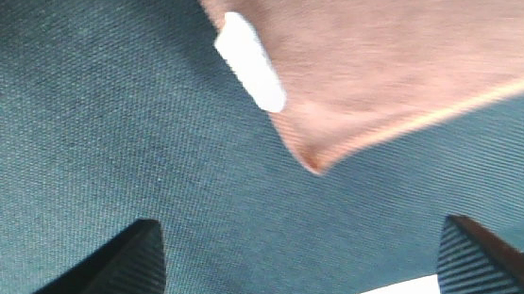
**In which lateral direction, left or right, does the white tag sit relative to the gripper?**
left

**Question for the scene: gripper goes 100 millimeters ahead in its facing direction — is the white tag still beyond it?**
no

